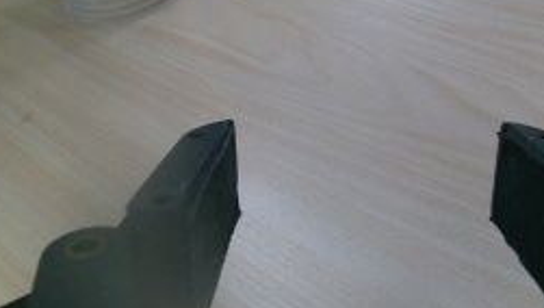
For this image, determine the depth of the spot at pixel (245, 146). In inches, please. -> 7.6 inches.
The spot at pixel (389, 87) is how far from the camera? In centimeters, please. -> 19.5 centimeters.
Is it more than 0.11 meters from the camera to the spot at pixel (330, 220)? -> Yes.
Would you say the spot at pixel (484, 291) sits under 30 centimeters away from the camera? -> Yes.
